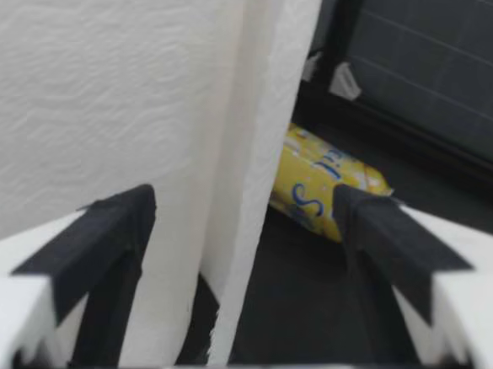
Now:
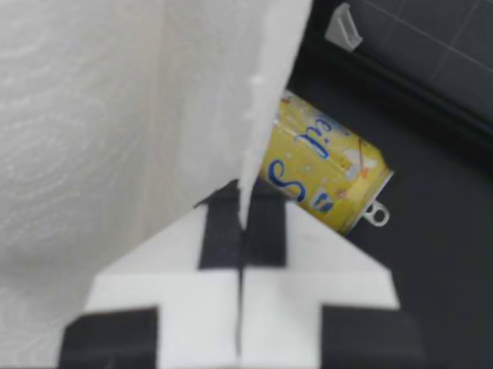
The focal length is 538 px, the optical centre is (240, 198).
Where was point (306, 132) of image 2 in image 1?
[321, 160]
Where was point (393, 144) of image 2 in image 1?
[394, 173]
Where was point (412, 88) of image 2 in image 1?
[406, 128]
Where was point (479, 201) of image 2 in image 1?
[470, 216]
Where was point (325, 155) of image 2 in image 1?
[338, 177]
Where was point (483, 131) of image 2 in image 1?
[469, 160]
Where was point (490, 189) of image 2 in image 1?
[479, 207]
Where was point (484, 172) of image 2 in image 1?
[473, 193]
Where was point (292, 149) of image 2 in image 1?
[310, 174]
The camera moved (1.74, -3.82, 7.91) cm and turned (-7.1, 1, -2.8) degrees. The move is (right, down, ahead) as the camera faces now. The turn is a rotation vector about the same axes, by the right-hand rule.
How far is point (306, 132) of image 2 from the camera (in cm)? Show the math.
Match in image 1: (321, 160)
Lens distortion: small
Without the rotation = (321, 160) rotated by (7.1, -1, 2.8) degrees = (316, 96)
Shift in y = 96 − 132 = -36 px
Pixels from centre = 96 − 198 = -102 px
Depth = (focal length × move down − pixels from centre × move ahead) ÷ shift = (538 × (-3.82) − (-102) × 7.91) ÷ (-36) = (-2055.16 − (-806.82)) ÷ (-36) = -1248.34 ÷ (-36) = 34.7 cm
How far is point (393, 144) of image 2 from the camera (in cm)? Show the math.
Match in image 1: (394, 173)
Lens distortion: small
Without the rotation = (394, 173) rotated by (7.1, -1, 2.8) degrees = (388, 113)
Shift in y = 113 − 144 = -31 px
Pixels from centre = 113 − 198 = -85 px
Depth = (focal length × move down − pixels from centre × move ahead) ÷ shift = (538 × (-3.82) − (-85) × 7.91) ÷ (-31) = (-2055.16 − (-672.35)) ÷ (-31) = -1382.81 ÷ (-31) = 44.6 cm
